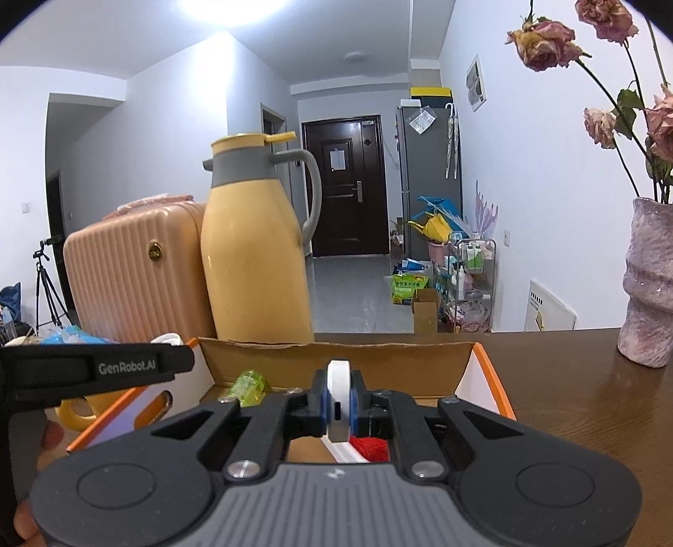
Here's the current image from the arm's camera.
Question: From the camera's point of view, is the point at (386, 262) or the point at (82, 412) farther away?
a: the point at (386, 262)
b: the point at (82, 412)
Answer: a

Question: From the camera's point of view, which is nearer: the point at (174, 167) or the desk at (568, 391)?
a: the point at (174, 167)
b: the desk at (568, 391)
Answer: b

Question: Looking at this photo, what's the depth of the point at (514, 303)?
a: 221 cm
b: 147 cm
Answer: b

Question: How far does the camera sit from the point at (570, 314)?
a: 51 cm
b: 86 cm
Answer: b

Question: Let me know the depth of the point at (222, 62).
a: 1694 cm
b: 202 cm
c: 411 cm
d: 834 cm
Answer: b

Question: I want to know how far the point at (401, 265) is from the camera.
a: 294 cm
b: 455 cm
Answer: a

